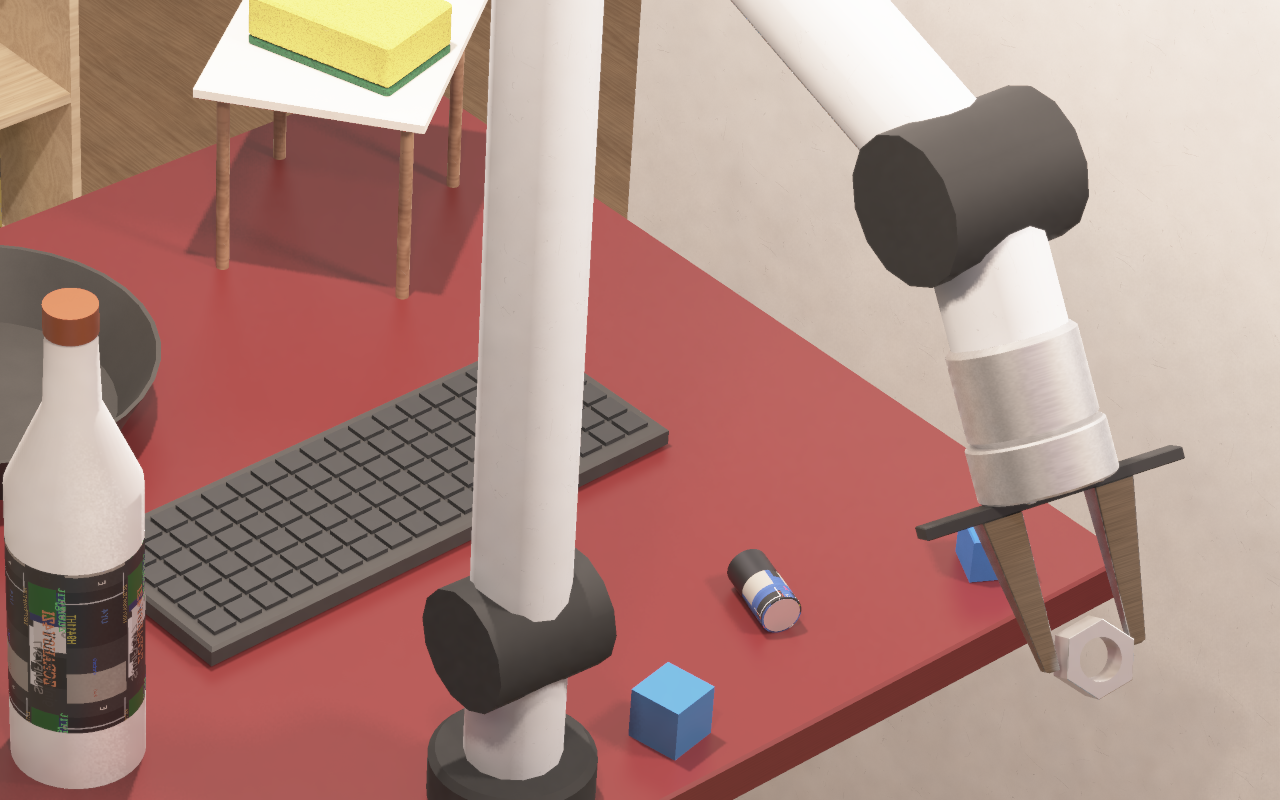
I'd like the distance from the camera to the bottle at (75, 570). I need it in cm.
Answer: around 248 cm
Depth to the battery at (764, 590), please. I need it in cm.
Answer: around 271 cm
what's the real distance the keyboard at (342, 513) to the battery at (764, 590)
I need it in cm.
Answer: around 26 cm
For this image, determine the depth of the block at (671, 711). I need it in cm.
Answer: around 260 cm
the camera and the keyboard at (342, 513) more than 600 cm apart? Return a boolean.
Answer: false
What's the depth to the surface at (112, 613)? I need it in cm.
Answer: around 251 cm
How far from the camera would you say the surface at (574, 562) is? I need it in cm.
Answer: around 251 cm
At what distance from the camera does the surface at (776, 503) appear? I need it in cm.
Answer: around 282 cm
